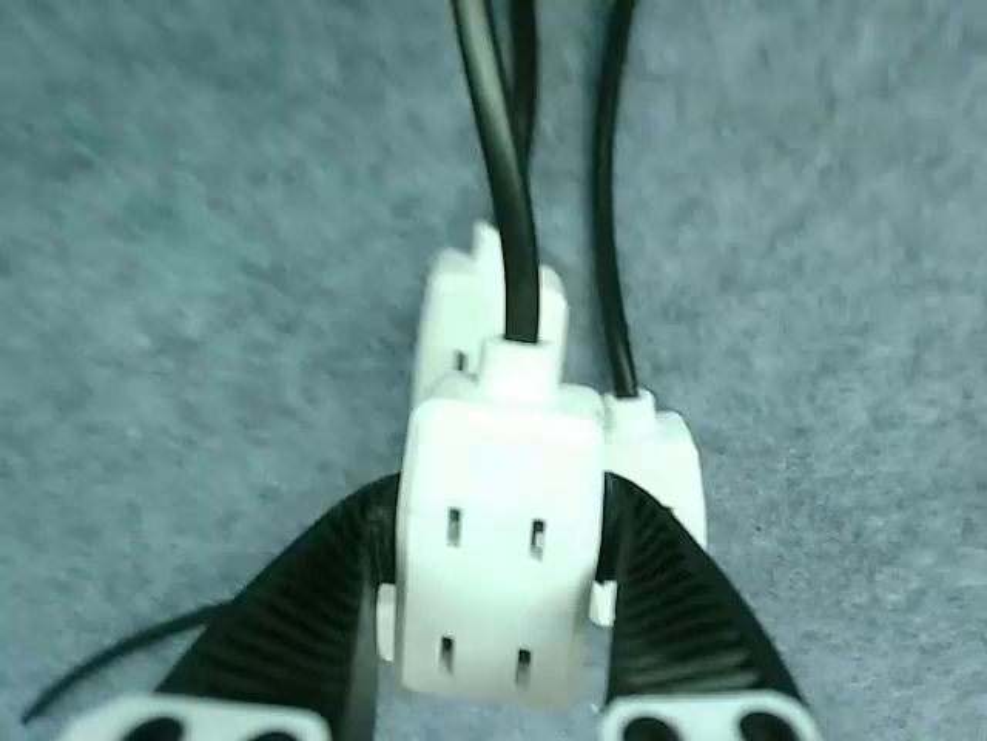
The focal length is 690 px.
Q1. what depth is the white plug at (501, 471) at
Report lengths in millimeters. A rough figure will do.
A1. 101 millimetres from the camera.

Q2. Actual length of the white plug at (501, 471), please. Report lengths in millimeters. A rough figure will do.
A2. I'd put the white plug at (501, 471) at 56 millimetres.

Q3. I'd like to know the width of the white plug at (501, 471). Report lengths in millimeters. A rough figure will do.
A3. It's about 30 millimetres across.

